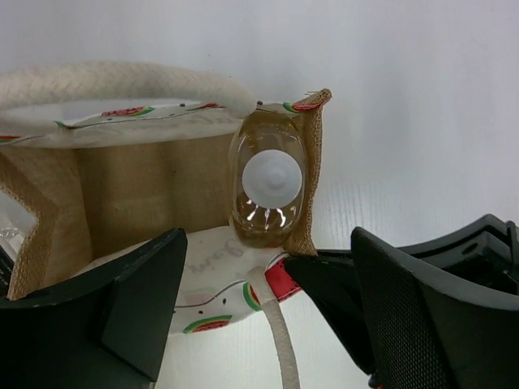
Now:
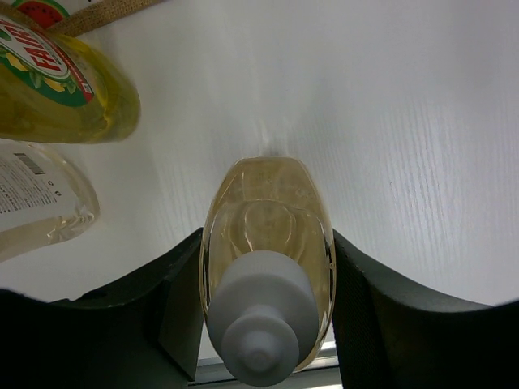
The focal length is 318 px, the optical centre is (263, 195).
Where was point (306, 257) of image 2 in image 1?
moved
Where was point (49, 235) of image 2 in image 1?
out of view
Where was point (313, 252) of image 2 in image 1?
moved
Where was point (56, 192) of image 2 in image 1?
out of view
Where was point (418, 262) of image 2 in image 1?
out of view
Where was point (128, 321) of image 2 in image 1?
on the gripper
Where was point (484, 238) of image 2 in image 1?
out of view
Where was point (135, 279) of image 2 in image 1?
on the gripper
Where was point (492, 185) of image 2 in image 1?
out of view
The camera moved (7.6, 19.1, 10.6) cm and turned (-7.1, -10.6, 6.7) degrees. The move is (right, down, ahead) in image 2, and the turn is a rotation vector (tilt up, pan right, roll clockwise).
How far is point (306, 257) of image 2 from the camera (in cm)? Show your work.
Same point in image 1: it moved, so can't triangulate
Estimated depth ~ 10.7 cm
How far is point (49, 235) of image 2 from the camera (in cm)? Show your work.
Same point in image 1: out of view, so can't triangulate
Estimated depth ~ 22.0 cm
